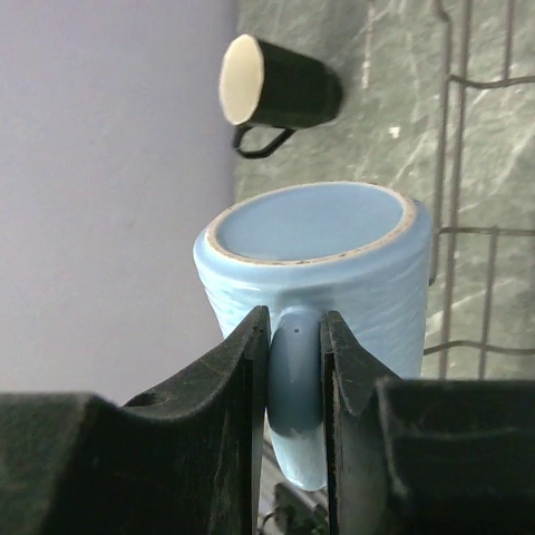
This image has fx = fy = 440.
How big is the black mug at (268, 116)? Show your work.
True size ≈ 11.8 cm
Edges: (253, 158), (293, 52)
Apparent size = sqrt((293 - 253)^2 + (158 - 52)^2) = 113 px
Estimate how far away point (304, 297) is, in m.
0.151
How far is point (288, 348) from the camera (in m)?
0.134
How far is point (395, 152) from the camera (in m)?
0.425
